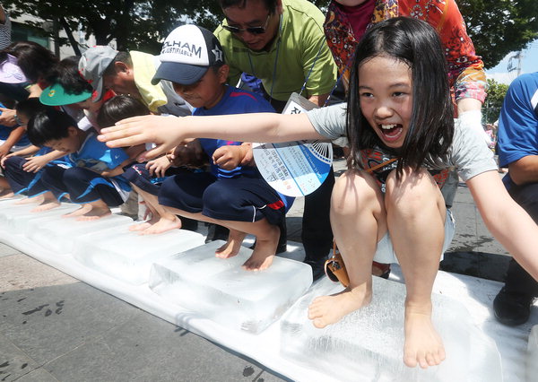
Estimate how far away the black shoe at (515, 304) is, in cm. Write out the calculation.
Edge pixels: (493, 301), (530, 314)
Physical size across the line of sight ≈ 15.5 cm
Apparent size = √((530 - 493)² + (314 - 301)²) = 39 px
Focal length ≈ 340 px
Distance from the camera = focal length · physical size / apparent size = 340 · 15.5 / 39 = 135.1 cm
